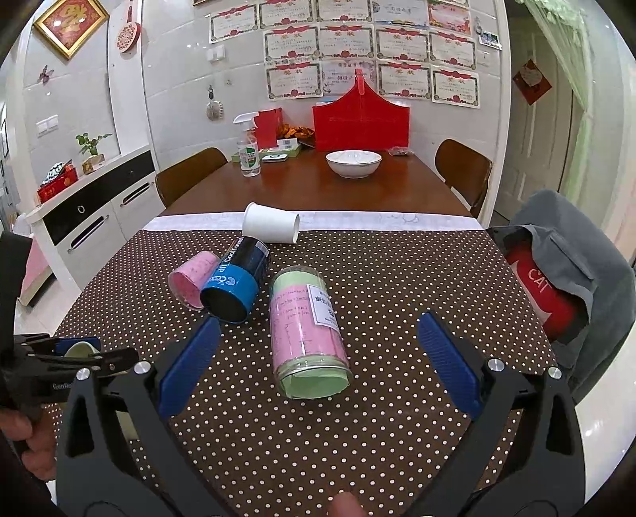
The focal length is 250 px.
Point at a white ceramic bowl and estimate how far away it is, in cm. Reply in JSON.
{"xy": [349, 164], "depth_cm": 65.9}
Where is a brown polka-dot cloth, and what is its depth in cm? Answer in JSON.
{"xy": [270, 451], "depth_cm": 16.3}
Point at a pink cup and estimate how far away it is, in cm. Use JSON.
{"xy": [186, 282], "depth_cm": 29.7}
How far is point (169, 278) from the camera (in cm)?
29.5
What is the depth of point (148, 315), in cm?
30.2
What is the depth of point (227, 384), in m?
0.223
